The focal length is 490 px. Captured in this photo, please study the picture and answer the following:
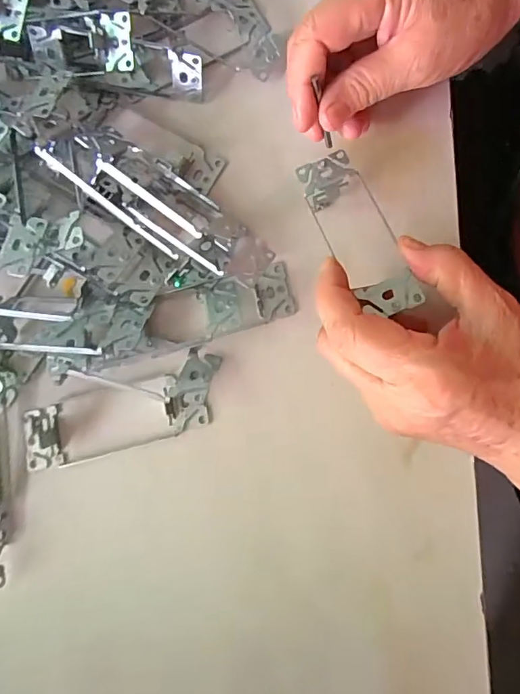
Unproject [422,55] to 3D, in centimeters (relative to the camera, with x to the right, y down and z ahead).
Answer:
(8.6, -15.5, 22.0)

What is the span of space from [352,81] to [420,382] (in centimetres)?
15.8

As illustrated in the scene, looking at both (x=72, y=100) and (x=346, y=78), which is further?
(x=72, y=100)

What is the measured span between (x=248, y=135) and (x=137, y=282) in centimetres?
11.7

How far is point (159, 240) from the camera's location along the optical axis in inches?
11.15

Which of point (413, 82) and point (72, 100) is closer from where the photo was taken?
point (413, 82)

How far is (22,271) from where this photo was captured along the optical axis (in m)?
0.275

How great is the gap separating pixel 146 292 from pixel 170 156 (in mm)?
84

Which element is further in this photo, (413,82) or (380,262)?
(380,262)

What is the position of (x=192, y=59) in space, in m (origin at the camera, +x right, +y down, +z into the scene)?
(-0.042, -0.180, 0.274)

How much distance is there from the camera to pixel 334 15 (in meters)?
0.210

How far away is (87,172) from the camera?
293 millimetres

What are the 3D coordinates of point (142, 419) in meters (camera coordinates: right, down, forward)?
(-0.066, 0.033, 0.317)

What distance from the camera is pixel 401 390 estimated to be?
22.9 centimetres

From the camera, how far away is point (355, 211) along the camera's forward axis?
11.69 inches

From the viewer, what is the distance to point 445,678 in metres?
0.302

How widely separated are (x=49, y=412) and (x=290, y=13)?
29.9 cm

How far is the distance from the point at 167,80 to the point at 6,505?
0.270m

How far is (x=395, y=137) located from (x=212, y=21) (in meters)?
0.150

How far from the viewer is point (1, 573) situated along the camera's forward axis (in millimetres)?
327

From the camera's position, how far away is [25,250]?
274 millimetres
